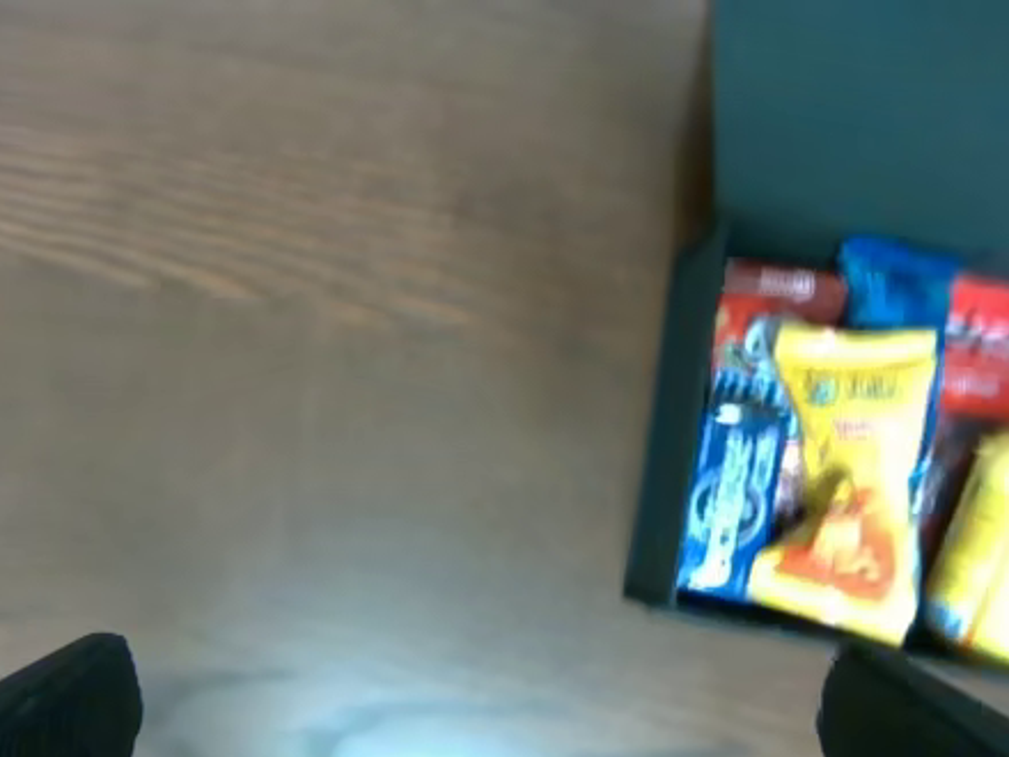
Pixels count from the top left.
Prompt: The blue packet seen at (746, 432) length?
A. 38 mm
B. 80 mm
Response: B

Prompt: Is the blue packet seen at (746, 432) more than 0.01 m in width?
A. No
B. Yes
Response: B

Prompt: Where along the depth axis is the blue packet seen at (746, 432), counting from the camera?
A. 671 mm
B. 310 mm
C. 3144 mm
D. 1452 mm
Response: B

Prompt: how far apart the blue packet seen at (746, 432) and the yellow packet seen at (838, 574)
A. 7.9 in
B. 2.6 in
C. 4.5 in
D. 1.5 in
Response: B

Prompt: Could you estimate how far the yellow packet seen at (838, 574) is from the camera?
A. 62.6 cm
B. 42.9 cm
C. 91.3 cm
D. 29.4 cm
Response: D

